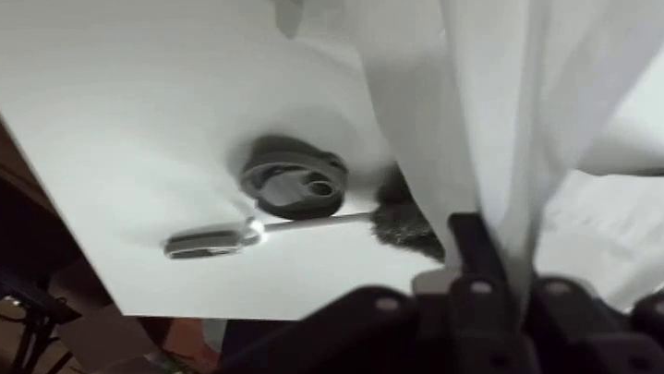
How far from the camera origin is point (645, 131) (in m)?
0.478

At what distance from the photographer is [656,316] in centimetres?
11.7

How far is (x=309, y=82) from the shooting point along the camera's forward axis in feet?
1.605

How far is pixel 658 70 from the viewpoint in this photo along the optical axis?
0.440 m

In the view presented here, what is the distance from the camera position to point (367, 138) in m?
0.521

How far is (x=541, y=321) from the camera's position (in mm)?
121

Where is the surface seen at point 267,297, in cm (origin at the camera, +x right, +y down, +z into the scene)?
(-6.5, 11.3, 69.3)

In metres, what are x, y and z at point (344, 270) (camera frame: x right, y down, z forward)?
(0.012, 0.079, 0.642)

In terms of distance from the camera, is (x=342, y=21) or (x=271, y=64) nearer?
(x=342, y=21)

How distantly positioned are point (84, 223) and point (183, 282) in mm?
114

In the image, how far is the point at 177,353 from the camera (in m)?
1.856

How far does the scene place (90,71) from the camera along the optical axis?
1.671 ft

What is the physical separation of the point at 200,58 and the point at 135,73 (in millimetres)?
55

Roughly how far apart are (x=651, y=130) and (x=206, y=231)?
0.386 meters

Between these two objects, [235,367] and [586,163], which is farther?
[586,163]

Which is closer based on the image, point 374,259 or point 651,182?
point 651,182

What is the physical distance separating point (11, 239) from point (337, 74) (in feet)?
4.949

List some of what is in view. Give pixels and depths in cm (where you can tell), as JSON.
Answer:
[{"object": "wipe", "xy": [531, 18]}, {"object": "grey fluffy ball", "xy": [402, 221], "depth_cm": 52.0}]
